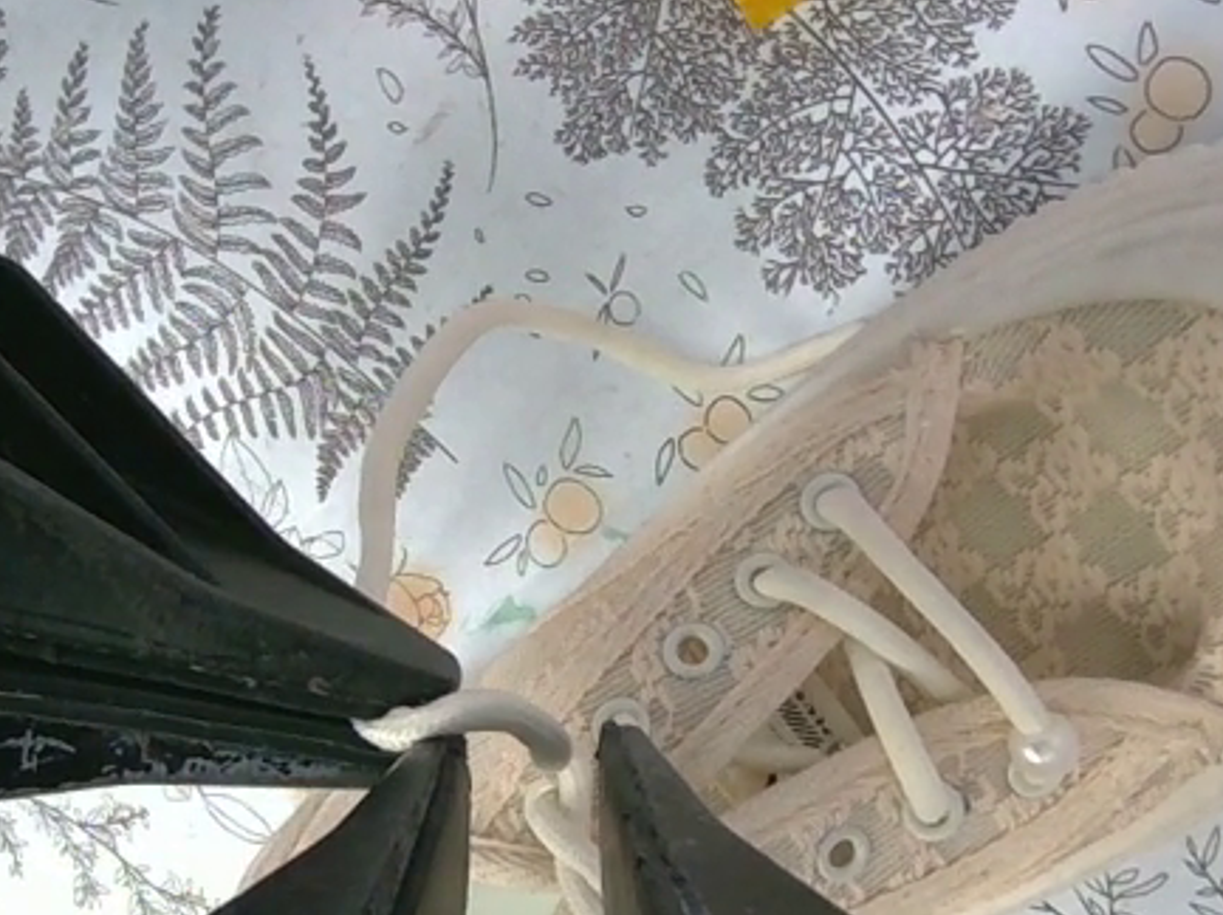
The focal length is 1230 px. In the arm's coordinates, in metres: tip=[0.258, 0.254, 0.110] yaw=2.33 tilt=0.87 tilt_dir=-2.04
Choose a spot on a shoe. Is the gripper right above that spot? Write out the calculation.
Shoe: pixel (1111, 498)
Spot straight below the gripper: (626, 700)
Gap right in the picture ~ 0.068 m
Gap up in the picture ~ 0.031 m
Picture right, in the arm's axes = (cos(yaw), sin(yaw)) = (cos(2.33), sin(2.33)) = (-0.688, 0.725)
Picture up, in the arm's axes = (-sin(yaw), cos(yaw)) = (-0.725, -0.688)
Move = gap right * picture right + gap up * picture up = 0.068 * (-0.688, 0.725) + 0.031 * (-0.725, -0.688) = (-0.069, 0.028) m
Goal = tip + move = (0.258, 0.254) + (-0.069, 0.028) = (0.189, 0.282) m
Distance to move = sqrt((-0.069)**2 + 0.028**2) = 0.074 m
Lined up (within 0.02 m)? 0.074 >= 0.02, so no
